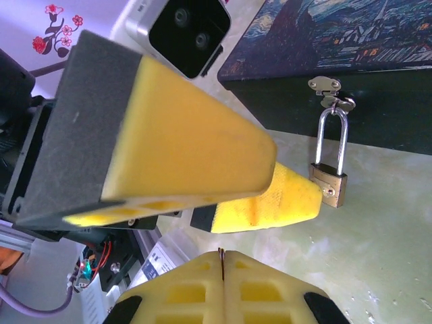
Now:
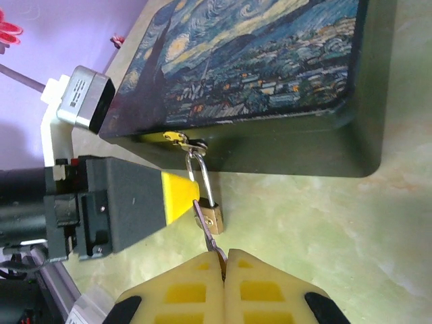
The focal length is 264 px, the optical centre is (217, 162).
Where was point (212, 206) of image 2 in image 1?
[339, 175]
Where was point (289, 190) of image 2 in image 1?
out of view
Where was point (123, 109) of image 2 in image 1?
[252, 53]
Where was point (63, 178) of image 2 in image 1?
moved
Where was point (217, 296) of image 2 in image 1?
on the gripper
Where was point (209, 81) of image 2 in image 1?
[390, 21]
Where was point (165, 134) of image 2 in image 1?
[311, 81]
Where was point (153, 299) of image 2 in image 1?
on the gripper
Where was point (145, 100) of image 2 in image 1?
[283, 44]
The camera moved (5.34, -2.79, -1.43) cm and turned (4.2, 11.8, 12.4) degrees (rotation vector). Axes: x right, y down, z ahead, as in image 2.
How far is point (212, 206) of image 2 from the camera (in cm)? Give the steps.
Match in image 1: (339, 175)
Lens distortion: small
With the camera's turn undone = (339, 175) rotated by (-4.2, -11.8, -12.4) degrees = (281, 174)
Disparity in x = 281 - 212 = 69 px
Pixels from centre = 281 - 217 = 64 px
Depth = (focal length · move right - pixels from centre · move ahead) / disparity = (264 · 5.34 - 64 · (-1.43)) / 69 = (1409.76 - (-91.52)) / 69 = 1501.28 / 69 = 21.8 cm
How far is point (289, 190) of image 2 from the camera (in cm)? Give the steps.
Match in image 1: out of view, so can't triangulate
Estimated depth ≈ 20.8 cm
